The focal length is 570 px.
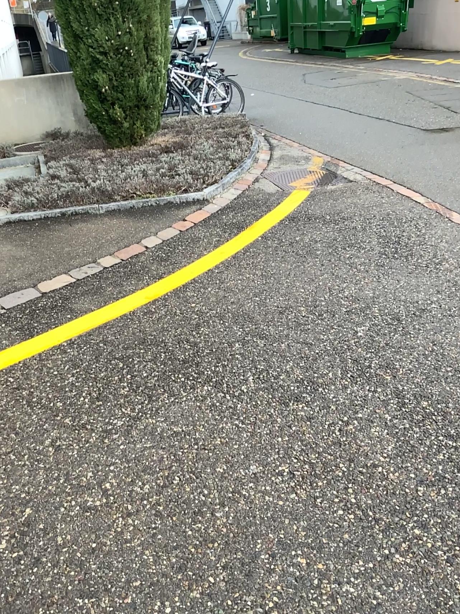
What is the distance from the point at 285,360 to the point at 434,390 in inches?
26.4

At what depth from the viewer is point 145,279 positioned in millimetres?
3611

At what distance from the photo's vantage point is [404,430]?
2246mm

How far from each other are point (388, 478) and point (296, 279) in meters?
1.70

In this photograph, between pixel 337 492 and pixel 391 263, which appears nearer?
pixel 337 492

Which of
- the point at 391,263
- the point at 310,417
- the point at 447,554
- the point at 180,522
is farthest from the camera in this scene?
the point at 391,263

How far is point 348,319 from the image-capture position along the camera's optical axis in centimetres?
306

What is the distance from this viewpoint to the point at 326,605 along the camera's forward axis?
1.62 m

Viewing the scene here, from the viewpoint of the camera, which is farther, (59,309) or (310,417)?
(59,309)

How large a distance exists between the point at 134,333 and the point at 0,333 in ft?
2.38

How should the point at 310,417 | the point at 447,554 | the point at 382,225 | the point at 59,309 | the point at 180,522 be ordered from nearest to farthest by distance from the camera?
the point at 447,554, the point at 180,522, the point at 310,417, the point at 59,309, the point at 382,225

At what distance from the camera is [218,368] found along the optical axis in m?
2.70

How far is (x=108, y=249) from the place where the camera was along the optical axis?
4.06 metres

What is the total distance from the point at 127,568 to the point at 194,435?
62 cm

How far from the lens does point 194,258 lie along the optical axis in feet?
12.8

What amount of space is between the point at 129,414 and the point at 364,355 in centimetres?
113

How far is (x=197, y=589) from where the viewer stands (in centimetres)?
167

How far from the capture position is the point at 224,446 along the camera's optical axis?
221 cm

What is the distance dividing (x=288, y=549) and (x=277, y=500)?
7.7 inches

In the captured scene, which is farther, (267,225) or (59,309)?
(267,225)

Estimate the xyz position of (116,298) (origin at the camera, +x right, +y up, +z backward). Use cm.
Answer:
(-67, 5, -339)

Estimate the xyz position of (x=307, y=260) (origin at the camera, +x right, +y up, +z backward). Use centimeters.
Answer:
(51, 31, -378)

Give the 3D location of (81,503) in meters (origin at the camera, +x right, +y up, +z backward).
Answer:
(-0.51, -0.67, -1.97)
